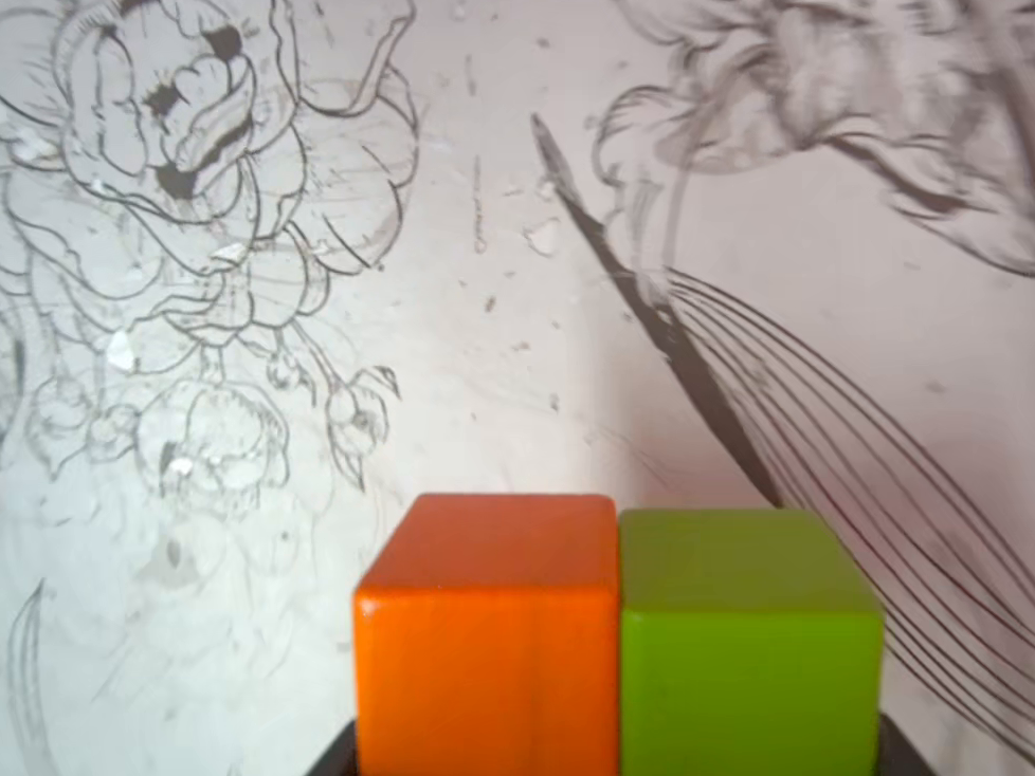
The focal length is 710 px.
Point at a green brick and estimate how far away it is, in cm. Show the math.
Position in the image: (749, 627)
Edge pixels: (621, 755), (874, 756)
Apparent size = √((874 − 621)² + (756 − 755)²) = 253 px
Physical size ≈ 2.8 cm
Depth = focal length × physical size ÷ apparent size = 710 × 2.8 ÷ 253 = 7.9 cm
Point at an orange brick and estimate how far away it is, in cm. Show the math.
Position in the image: (488, 592)
Edge pixels: (358, 747), (618, 747)
Apparent size = 618 − 358 = 260 px
Physical size ≈ 3.0 cm
Depth = focal length × physical size ÷ apparent size = 710 × 3.0 ÷ 260 = 8.2 cm
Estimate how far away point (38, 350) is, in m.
0.150
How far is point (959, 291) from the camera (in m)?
0.159
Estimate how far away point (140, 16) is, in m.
0.147
